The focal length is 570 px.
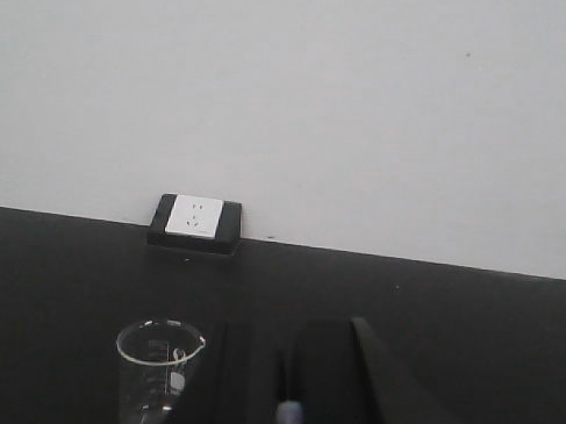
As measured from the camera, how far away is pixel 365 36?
2.959 feet

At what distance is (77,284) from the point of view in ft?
2.633

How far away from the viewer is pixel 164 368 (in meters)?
0.474

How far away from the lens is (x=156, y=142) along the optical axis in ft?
3.259

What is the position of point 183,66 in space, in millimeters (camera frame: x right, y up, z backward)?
(-165, 240, -947)

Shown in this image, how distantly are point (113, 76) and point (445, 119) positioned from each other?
1.818 ft

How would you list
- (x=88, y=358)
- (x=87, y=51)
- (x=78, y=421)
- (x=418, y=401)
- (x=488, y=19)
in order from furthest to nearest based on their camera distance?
(x=87, y=51) > (x=488, y=19) > (x=88, y=358) > (x=78, y=421) > (x=418, y=401)

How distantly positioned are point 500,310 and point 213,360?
0.829 meters

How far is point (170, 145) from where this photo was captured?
99.2 cm

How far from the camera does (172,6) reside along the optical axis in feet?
3.018

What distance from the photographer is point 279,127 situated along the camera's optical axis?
37.84 inches

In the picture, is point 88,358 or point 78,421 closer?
point 78,421

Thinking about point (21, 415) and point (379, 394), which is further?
point (21, 415)

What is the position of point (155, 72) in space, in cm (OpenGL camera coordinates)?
(-21.2, 23.2, -95.5)

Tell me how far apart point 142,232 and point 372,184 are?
0.409 m

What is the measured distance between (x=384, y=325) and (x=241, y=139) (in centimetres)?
40.1

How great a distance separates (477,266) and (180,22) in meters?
0.647

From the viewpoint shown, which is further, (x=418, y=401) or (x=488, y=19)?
(x=488, y=19)

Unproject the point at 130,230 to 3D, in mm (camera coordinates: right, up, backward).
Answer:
(-268, -33, -1013)

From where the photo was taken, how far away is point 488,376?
26.76 inches

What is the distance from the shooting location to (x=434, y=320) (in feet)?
2.637

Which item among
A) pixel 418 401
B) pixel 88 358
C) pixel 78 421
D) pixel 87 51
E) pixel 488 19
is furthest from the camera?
pixel 87 51

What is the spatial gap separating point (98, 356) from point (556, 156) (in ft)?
2.458
